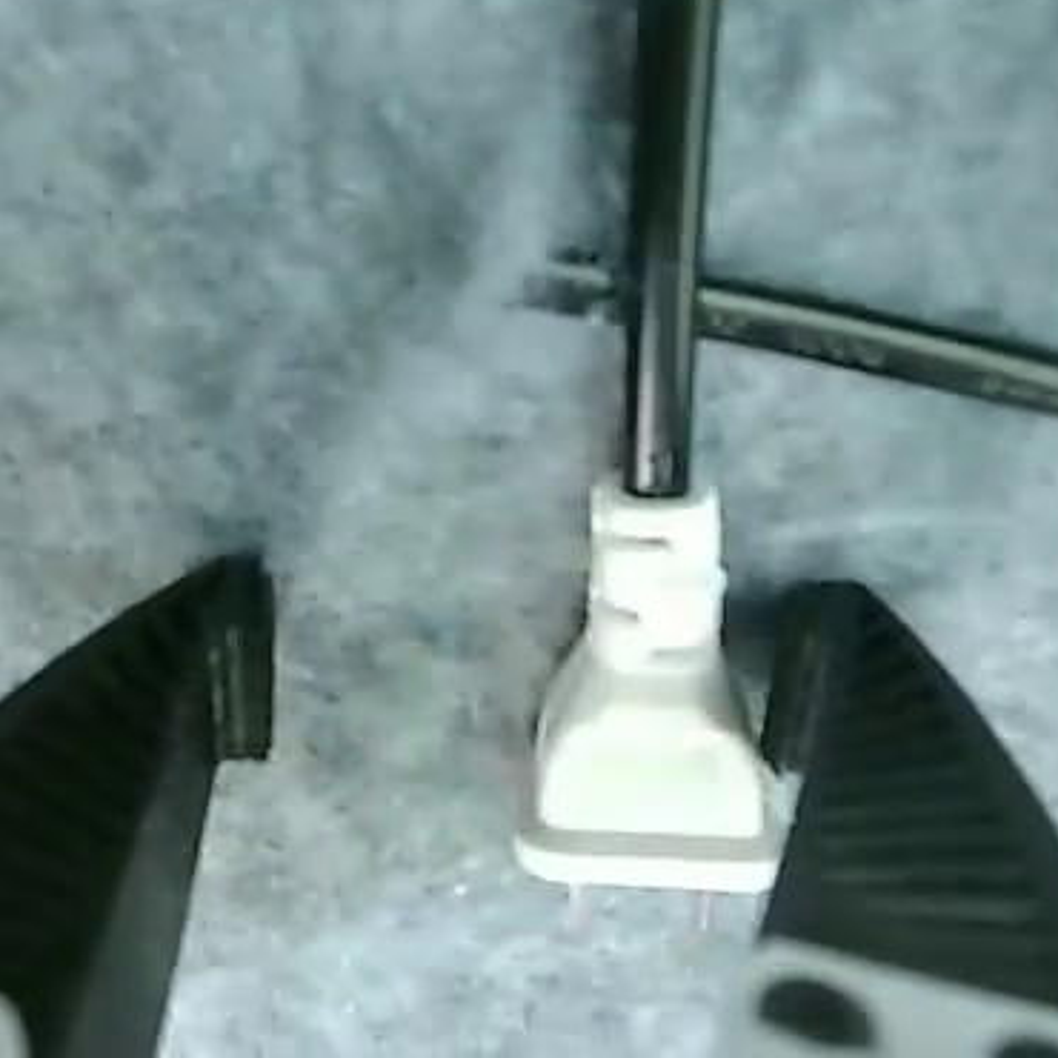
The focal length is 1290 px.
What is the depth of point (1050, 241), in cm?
10.7
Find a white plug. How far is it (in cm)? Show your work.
Position in the image: (647, 793)
Opposite edges: (643, 885), (690, 499)
Size in pixels = √((690 - 643)² + (885 - 499)²) = 389 px
True size ≈ 3.5 cm
Distance from the camera = focal length × true size / size in pixels = 1290 × 3.5 / 389 = 11.6 cm
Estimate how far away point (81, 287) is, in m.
0.114
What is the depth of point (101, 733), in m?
0.102
